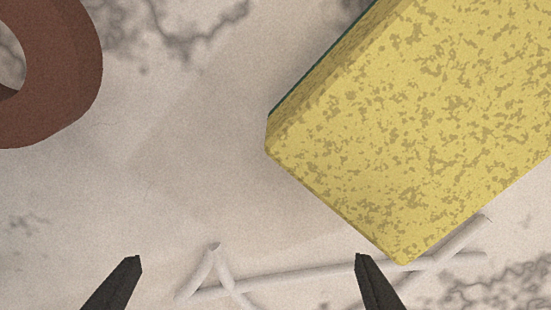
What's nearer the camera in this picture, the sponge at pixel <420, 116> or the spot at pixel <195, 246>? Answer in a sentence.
Of the sponge at pixel <420, 116> and the spot at pixel <195, 246>, the camera is closer to the sponge at pixel <420, 116>.
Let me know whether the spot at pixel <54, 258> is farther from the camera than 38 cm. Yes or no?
No
